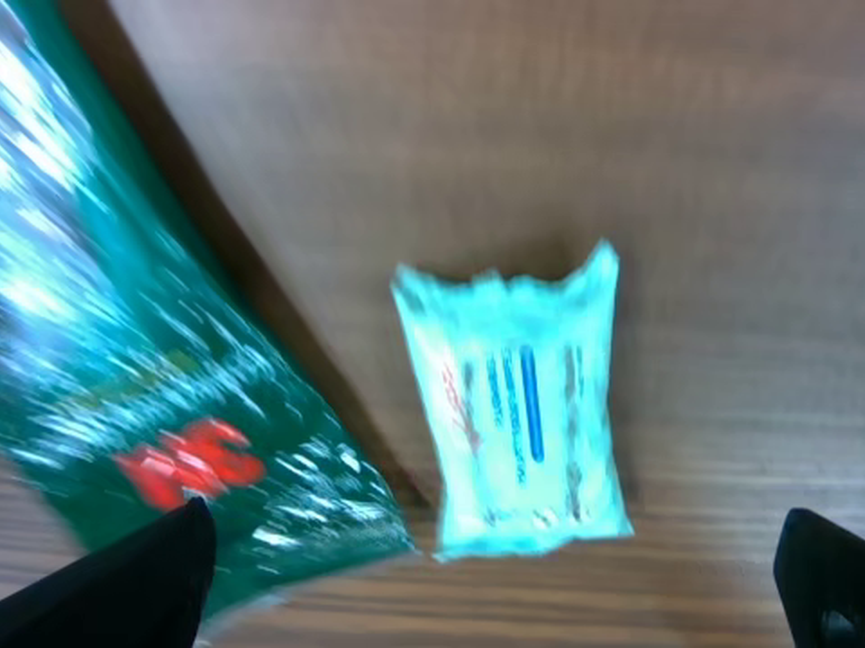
To align with the gripper, the green packet located at (x=127, y=384) must be shifted in the image frame to the right.
To place the teal packet located at (x=507, y=339) at the green packet located at (x=127, y=384), the robot would have to move it horizontally to the left in the image.
